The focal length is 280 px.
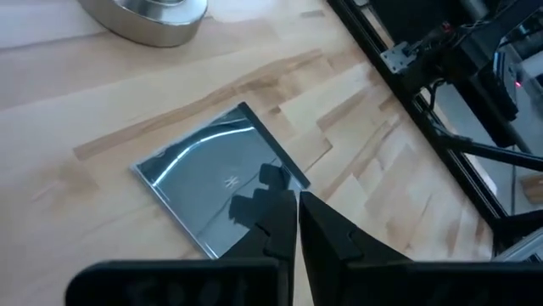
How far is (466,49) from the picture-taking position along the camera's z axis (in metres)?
0.465

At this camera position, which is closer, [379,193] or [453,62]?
[379,193]

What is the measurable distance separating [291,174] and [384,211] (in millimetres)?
169

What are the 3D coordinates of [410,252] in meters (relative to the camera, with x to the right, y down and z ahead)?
(0.192, 0.137, 0.385)

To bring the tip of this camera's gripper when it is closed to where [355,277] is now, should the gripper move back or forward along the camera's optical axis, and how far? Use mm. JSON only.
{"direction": "back", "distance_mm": 56}

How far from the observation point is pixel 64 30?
23.8 cm

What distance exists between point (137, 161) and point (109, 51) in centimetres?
11.2

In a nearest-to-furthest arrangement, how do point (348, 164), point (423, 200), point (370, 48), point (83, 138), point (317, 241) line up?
point (317, 241) → point (83, 138) → point (348, 164) → point (423, 200) → point (370, 48)

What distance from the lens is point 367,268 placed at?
4.9 cm

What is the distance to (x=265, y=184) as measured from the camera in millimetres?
290

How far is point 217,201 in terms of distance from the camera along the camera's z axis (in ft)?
0.831

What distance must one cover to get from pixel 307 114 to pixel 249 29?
145 mm

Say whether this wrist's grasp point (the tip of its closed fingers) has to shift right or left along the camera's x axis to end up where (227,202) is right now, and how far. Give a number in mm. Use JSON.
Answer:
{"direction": "left", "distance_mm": 53}

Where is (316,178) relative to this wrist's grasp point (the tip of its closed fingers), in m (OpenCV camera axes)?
(0.042, 0.010, 0.230)

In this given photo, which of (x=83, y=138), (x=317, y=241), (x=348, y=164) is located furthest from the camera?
(x=348, y=164)

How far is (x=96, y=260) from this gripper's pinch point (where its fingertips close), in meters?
0.162

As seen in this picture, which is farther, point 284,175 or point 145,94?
point 284,175

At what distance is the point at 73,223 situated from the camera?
0.188 metres

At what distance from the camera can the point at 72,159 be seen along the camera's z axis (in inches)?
7.97

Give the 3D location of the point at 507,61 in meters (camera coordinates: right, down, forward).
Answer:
(0.800, -0.320, 0.929)

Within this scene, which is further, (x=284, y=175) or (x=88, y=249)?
(x=284, y=175)

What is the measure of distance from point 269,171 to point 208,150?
70 mm

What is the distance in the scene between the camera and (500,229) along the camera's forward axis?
1.855 feet

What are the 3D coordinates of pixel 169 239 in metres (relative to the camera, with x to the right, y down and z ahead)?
(-0.083, 0.067, 0.218)

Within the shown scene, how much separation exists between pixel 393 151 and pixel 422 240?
0.149 meters

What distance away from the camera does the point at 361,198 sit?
37.3 cm

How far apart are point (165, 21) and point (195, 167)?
0.145 meters
